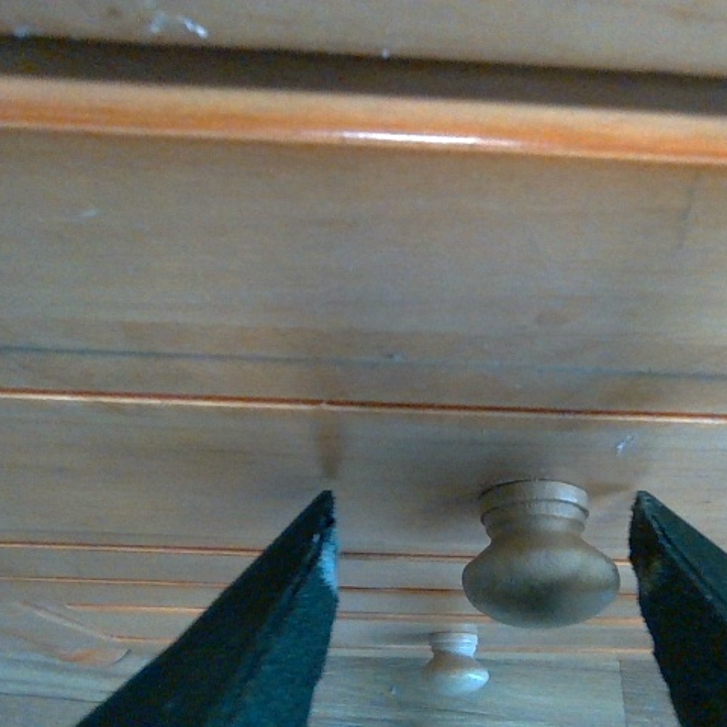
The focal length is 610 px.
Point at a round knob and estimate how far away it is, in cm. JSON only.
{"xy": [539, 553], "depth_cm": 9.2}
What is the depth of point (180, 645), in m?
0.066
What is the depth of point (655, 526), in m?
0.085
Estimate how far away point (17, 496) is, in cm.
10.6
